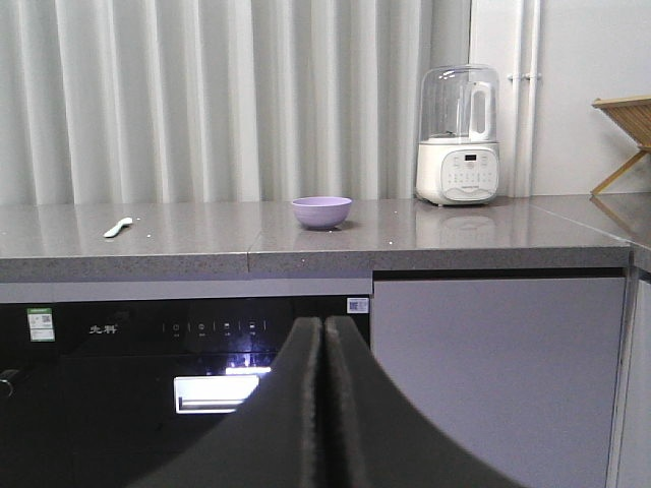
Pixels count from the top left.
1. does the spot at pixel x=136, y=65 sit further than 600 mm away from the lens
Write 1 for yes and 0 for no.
1
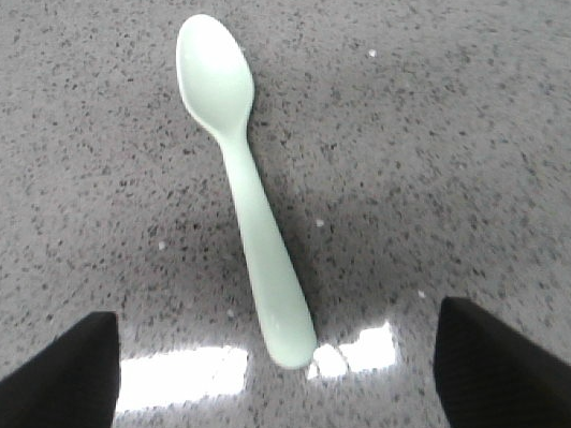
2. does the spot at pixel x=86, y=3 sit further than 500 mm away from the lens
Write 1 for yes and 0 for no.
0
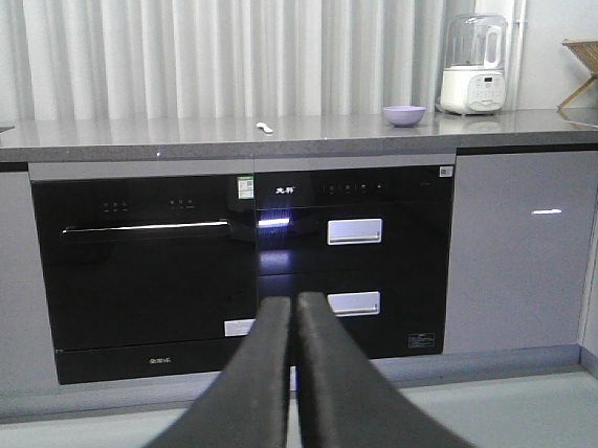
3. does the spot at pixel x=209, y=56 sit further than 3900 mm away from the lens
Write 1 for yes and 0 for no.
0
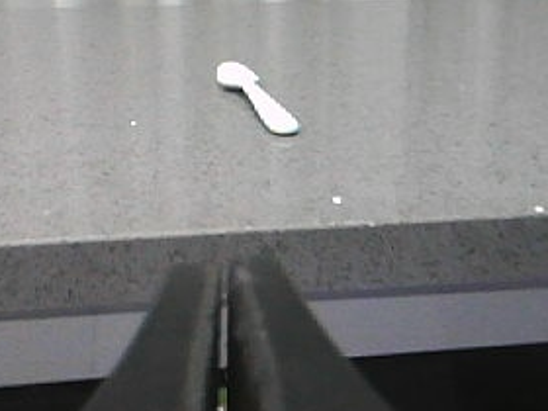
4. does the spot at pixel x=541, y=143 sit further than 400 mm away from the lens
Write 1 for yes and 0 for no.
1
